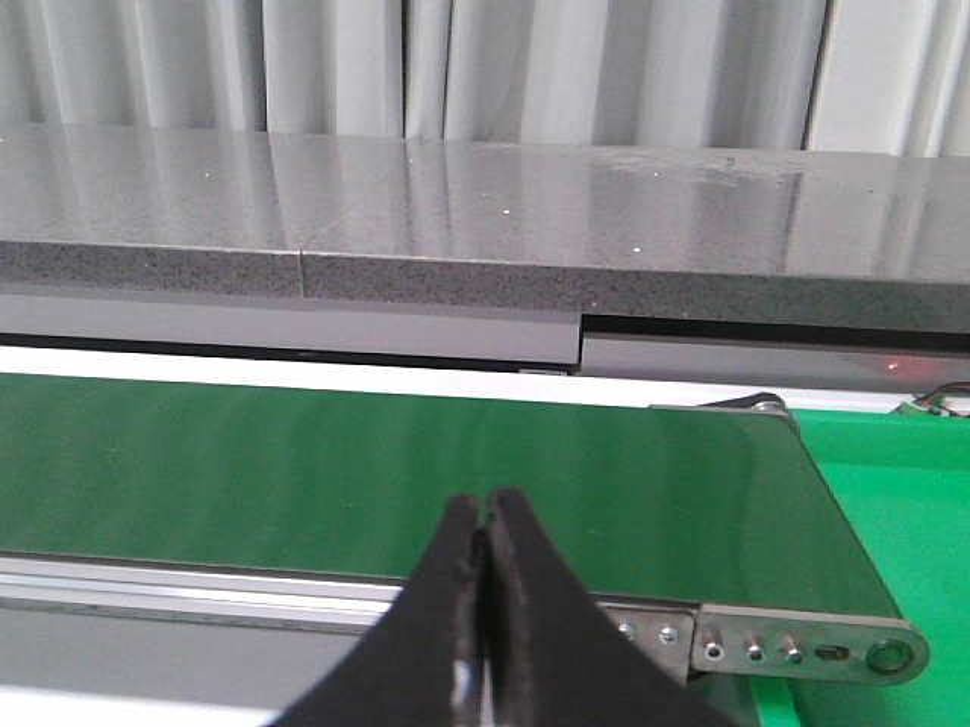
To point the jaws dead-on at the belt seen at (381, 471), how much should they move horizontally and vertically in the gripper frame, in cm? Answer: 5.1 left, 10.8 down
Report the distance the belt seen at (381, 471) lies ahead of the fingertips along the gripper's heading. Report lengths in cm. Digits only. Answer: 21.0
